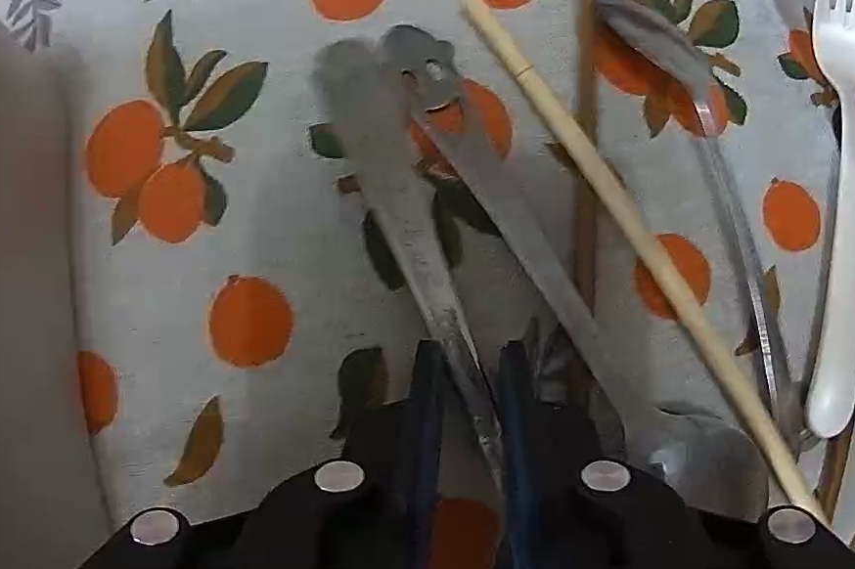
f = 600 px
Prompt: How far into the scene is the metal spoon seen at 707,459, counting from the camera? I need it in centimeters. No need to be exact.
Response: 12

